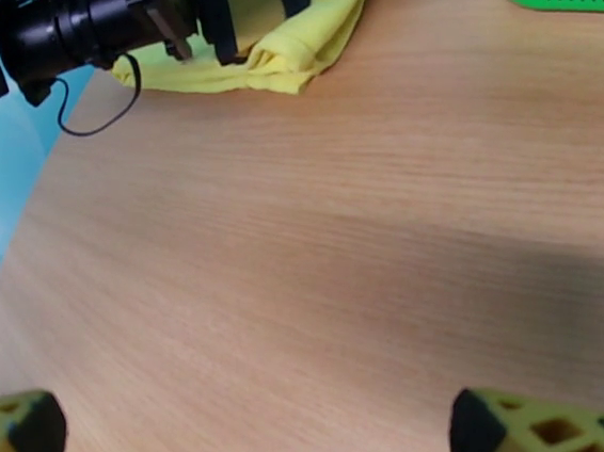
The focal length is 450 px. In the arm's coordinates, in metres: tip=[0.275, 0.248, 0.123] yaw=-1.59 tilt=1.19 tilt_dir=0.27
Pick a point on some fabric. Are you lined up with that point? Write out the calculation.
Fabric: pixel (322, 3)
Spot straight below the gripper: (418, 437)
Offset right in the image ≈ 0.004 m
Offset up in the image ≈ 0.268 m
Image right, in the arm's axes = (cos(yaw), sin(yaw)) = (cos(-1.59), sin(-1.59)) = (-0.019, -1.000)
Image up, in the arm's axes = (-sin(yaw), cos(yaw)) = (1.000, -0.019)
Move = offset right × image right + offset up × image up = 0.004 × (-0.019, -1.000) + 0.268 × (1.000, -0.019) = (0.268, -0.009) m
New position = tip + move = (0.275, 0.248) + (0.268, -0.009) = (0.543, 0.239) m
Distance to move = √(0.268² + (-0.009)²) = 0.268 m
Lined up (within 0.02 m)? 0.268 ≥ 0.02, so no
